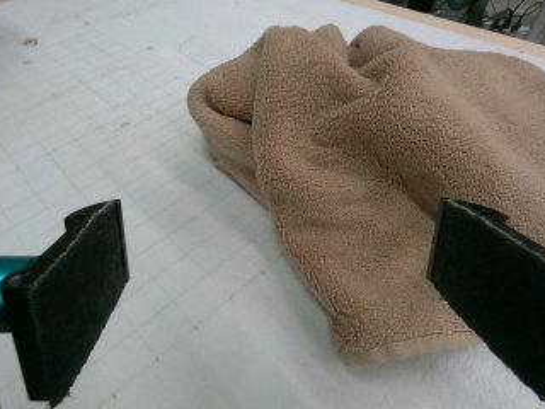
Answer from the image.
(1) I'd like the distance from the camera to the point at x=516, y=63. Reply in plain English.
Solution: Estimated at 10.0 inches.
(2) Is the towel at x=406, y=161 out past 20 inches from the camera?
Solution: No.
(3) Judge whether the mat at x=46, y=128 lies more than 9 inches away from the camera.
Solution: Yes.
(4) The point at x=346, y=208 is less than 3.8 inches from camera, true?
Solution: No.
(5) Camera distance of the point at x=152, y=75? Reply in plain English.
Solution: Maybe 13.9 inches.
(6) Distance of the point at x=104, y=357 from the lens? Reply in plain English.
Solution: Depth: 6.8 inches.
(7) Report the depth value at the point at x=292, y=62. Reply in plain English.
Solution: Roughly 7.6 inches.
